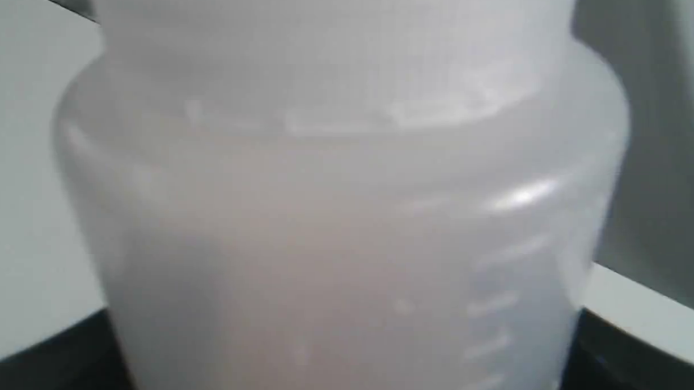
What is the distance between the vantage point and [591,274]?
0.438 meters

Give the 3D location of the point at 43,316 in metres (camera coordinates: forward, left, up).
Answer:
(0.364, 0.216, -0.087)

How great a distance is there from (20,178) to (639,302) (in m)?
0.542

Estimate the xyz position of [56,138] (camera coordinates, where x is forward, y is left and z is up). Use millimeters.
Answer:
(496, 284, 55)

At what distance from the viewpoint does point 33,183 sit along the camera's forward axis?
45.1cm

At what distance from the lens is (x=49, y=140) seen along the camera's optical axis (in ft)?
1.613

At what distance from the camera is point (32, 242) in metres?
0.408

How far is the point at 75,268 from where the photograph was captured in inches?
15.53

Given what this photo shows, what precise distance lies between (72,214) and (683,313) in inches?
20.16

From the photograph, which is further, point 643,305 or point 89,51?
point 89,51

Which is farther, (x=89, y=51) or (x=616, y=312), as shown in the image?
(x=89, y=51)

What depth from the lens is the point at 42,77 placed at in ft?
1.847

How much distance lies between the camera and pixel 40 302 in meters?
0.372

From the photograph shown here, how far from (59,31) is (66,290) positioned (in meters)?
0.406

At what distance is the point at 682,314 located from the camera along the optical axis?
41.5cm
